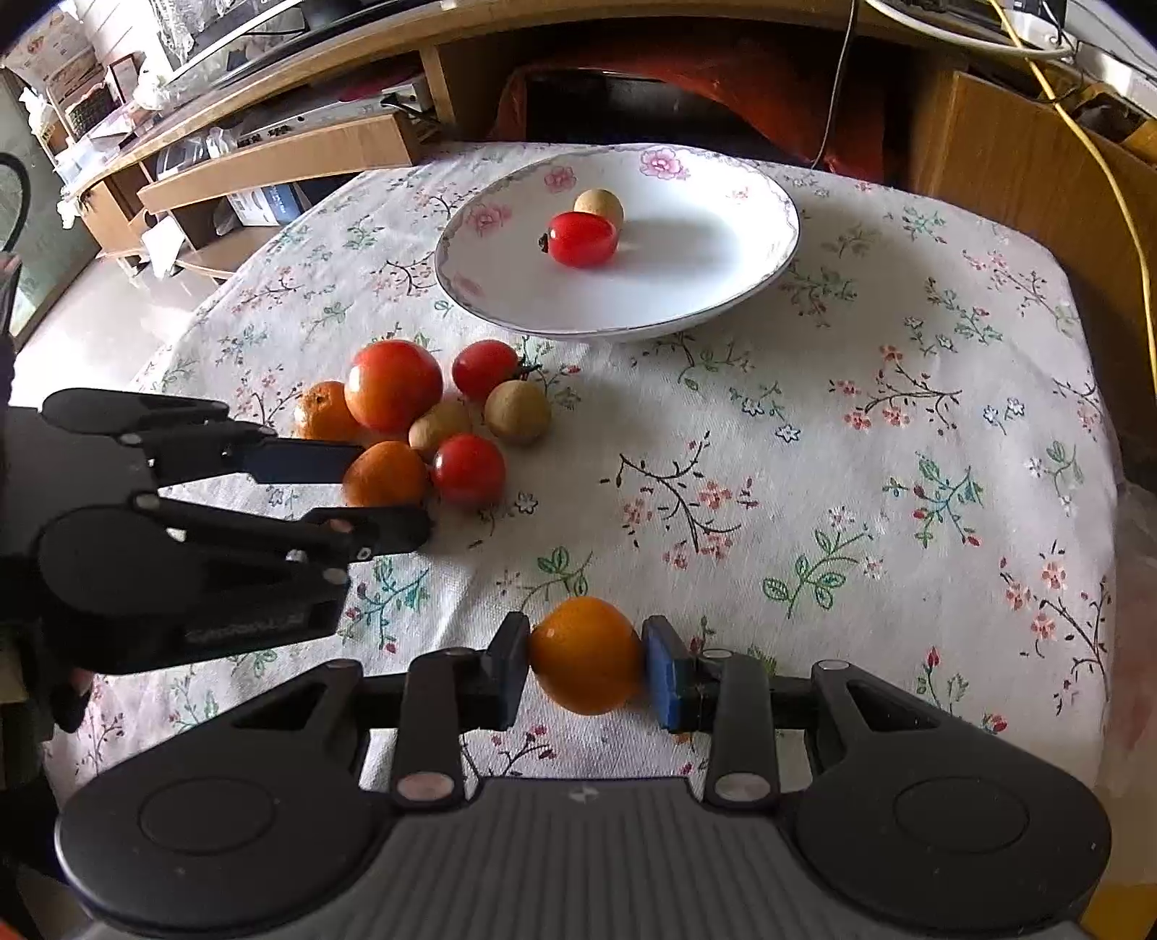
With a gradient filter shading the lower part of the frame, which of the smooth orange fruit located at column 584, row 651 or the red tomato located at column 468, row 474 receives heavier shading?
the smooth orange fruit
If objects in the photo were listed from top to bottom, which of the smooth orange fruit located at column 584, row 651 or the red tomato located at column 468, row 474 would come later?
the smooth orange fruit
